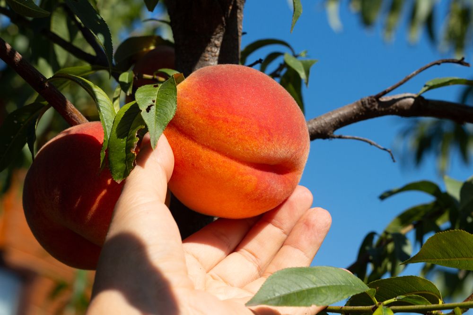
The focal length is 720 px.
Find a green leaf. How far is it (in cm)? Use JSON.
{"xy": [307, 287], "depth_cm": 31.9}
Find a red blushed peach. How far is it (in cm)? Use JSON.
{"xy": [235, 142], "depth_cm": 37.5}
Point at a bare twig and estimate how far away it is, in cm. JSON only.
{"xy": [418, 72], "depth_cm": 46.3}
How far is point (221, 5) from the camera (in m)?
0.452
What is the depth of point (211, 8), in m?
0.451
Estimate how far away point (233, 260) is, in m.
0.425
